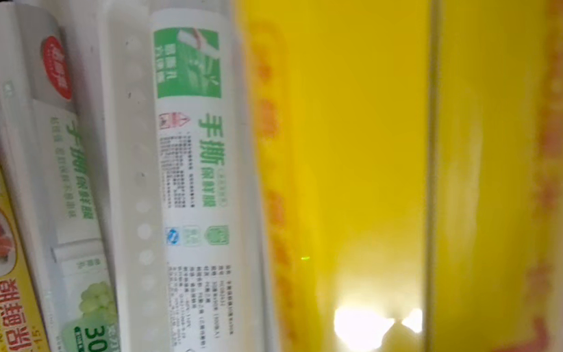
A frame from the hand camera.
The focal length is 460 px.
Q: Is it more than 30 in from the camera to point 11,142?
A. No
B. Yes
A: A
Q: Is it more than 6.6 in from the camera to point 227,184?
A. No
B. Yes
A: B
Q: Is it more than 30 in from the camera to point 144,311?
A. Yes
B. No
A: B
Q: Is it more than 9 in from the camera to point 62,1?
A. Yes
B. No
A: A
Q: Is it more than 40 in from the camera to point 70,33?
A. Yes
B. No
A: B
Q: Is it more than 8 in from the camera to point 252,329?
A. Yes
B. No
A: A
